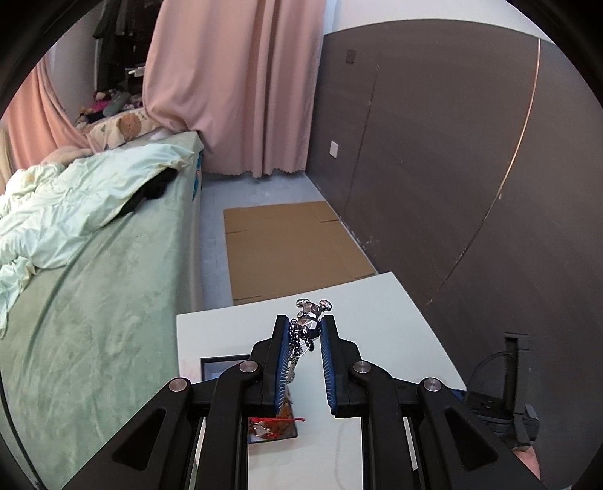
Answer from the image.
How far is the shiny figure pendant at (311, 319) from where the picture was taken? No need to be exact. 121 millimetres
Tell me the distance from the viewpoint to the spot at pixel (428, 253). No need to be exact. 788 millimetres
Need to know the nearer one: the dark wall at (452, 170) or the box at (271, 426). the box
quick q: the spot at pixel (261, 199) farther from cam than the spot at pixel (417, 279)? yes
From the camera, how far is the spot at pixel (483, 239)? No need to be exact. 546 millimetres
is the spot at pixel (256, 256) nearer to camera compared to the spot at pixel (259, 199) yes
